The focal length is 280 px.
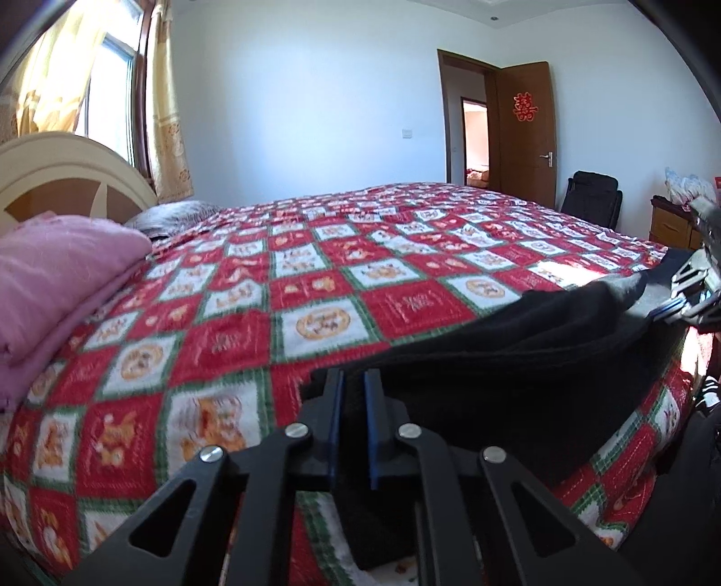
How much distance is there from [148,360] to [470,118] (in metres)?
5.30

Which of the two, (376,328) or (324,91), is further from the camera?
(324,91)

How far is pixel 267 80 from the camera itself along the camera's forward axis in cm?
164.6

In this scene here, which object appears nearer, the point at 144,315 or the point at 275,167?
the point at 144,315

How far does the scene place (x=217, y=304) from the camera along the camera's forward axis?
0.31 metres

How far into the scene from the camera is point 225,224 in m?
0.84

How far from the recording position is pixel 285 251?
19.23 inches

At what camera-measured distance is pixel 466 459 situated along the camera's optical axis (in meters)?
0.07

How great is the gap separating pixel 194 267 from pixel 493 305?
49.7 centimetres

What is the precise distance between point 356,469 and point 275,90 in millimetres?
2563

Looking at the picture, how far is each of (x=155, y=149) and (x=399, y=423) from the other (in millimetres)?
1901

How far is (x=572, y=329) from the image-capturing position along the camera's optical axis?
18.7 cm

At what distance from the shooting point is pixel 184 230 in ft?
2.88

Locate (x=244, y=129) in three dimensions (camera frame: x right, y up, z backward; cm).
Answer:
(-89.9, 147.7, -181.9)

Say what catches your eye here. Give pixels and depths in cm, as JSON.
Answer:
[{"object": "bedspread", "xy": [280, 289], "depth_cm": 33.4}]

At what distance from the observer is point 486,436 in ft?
0.42

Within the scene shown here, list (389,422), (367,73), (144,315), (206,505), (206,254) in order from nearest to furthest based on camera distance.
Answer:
(206,505) < (389,422) < (144,315) < (206,254) < (367,73)

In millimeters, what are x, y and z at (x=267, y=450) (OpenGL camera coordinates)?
(-25, -42, -70)
